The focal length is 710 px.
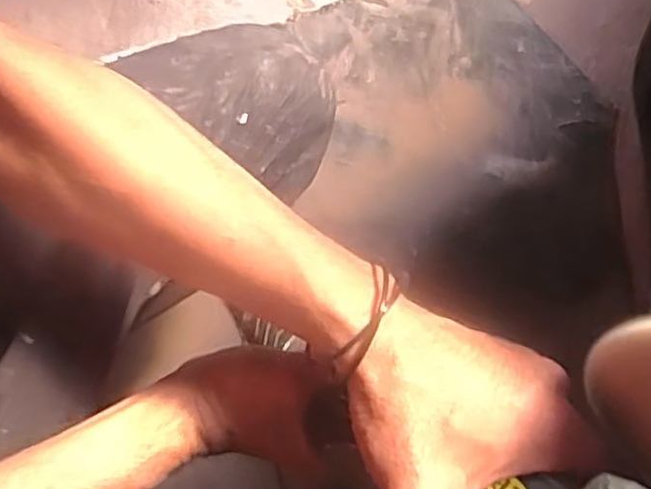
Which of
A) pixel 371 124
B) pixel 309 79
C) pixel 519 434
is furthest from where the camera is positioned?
pixel 371 124

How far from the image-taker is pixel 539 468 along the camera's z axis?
0.303 metres

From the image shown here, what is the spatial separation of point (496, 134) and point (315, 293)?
639 mm

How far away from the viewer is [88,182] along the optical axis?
1.081 ft

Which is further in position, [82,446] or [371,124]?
[371,124]

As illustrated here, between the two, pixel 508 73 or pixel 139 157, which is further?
pixel 508 73

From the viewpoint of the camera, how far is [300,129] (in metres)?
0.530

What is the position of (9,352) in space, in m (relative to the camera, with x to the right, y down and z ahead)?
(-0.174, 0.058, 0.412)

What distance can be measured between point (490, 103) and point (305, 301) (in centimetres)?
67.2

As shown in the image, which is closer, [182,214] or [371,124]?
[182,214]

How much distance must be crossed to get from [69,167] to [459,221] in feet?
1.905

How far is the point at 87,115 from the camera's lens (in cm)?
32.8

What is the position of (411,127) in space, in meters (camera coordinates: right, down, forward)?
(0.110, -0.149, 0.891)

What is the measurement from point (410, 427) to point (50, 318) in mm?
228

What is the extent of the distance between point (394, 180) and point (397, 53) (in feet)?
0.663

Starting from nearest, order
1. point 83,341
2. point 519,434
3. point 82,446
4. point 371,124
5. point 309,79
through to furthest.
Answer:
point 519,434
point 82,446
point 83,341
point 309,79
point 371,124

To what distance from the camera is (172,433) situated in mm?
385

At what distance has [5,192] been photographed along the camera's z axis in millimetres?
357

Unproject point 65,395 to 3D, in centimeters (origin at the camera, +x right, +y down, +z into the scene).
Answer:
(-14.2, 8.2, 41.0)

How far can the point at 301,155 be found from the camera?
55.6 centimetres

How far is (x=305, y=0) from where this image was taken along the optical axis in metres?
0.979

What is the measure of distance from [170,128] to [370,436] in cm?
16.9

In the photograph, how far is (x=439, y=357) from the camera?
1.038ft
